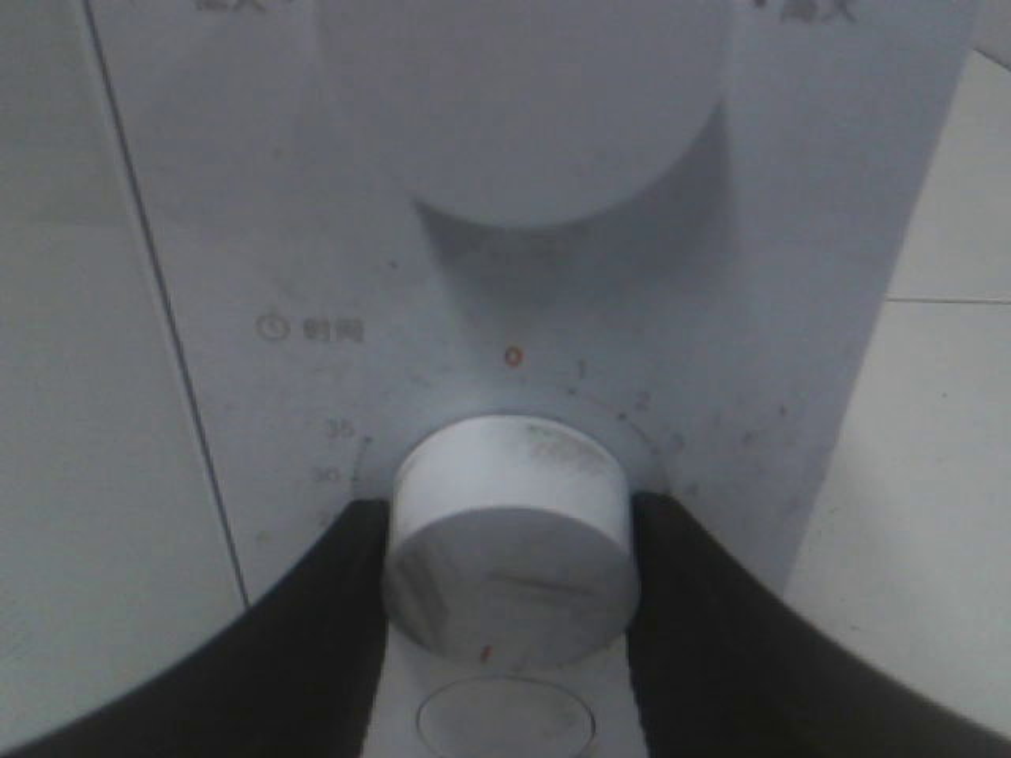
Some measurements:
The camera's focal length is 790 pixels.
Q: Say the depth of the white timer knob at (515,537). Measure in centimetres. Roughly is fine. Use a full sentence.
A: The distance between the lens and the white timer knob at (515,537) is 10 centimetres.
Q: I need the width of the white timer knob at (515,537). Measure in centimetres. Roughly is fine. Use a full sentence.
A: For the white timer knob at (515,537), the width is 3 centimetres.
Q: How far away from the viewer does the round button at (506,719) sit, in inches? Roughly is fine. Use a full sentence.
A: In this image, the depth of the round button at (506,719) is roughly 6 inches.
